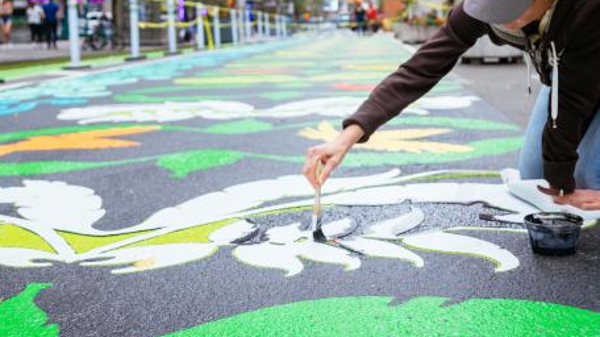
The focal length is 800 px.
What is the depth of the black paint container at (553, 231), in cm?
261.3
